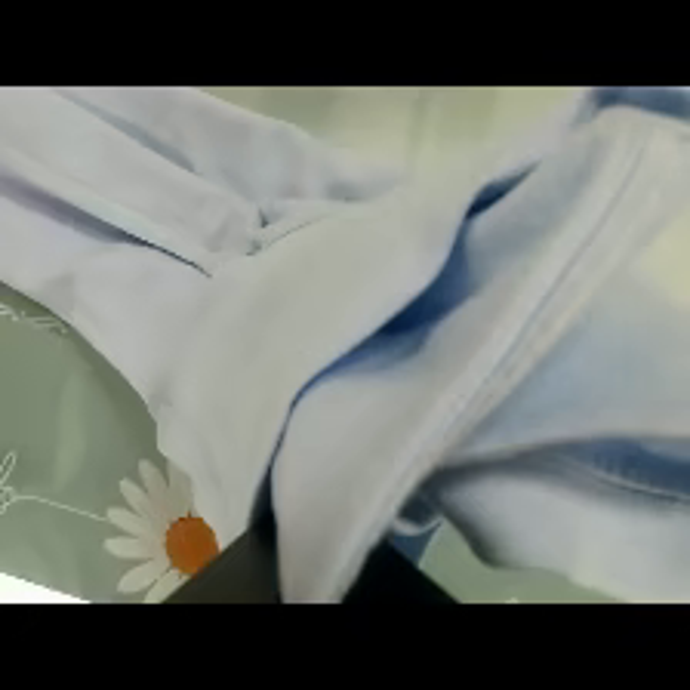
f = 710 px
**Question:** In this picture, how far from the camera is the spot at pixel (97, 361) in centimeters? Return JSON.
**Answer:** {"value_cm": 43.2}

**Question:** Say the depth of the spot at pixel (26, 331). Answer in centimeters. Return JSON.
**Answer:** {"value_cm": 44.3}

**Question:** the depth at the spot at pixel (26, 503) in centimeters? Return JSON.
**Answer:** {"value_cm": 46.2}

